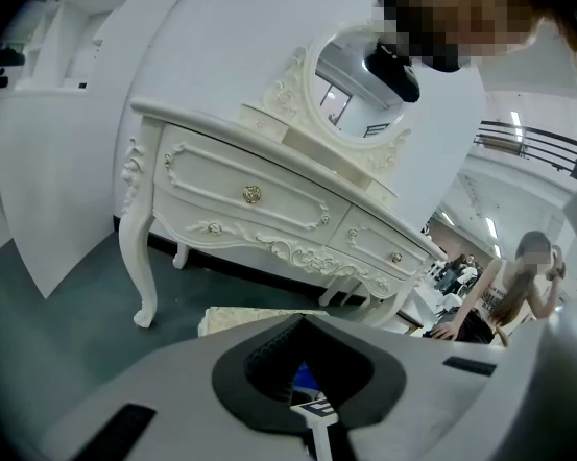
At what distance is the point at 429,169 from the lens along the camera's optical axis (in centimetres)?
67.1

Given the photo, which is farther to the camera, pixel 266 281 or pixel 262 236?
pixel 266 281

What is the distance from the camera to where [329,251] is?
37.6 centimetres

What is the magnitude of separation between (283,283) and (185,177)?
0.87 metres

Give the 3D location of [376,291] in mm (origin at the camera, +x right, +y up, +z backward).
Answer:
(279, -196, -439)

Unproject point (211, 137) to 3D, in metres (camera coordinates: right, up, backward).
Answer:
(-0.122, 0.146, -0.218)

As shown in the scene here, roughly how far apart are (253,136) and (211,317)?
0.34 meters

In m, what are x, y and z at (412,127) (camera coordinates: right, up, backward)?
(0.588, 0.514, -0.560)

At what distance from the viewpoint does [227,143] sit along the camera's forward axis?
227 mm

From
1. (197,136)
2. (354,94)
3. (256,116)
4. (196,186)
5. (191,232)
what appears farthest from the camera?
(354,94)

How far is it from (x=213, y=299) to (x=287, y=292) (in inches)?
18.29

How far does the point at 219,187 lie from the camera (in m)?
0.26

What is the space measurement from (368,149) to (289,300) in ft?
3.11

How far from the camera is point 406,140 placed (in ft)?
1.93

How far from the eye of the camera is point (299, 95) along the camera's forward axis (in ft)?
1.63

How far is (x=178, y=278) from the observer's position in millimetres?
738

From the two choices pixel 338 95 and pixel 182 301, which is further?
pixel 338 95

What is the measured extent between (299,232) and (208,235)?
0.620ft

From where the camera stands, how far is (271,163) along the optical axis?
256 mm

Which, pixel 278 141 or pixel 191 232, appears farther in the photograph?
pixel 278 141

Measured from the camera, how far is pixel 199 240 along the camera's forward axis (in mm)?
305

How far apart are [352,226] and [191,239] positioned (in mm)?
350

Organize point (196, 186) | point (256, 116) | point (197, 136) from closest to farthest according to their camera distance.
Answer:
point (197, 136), point (196, 186), point (256, 116)
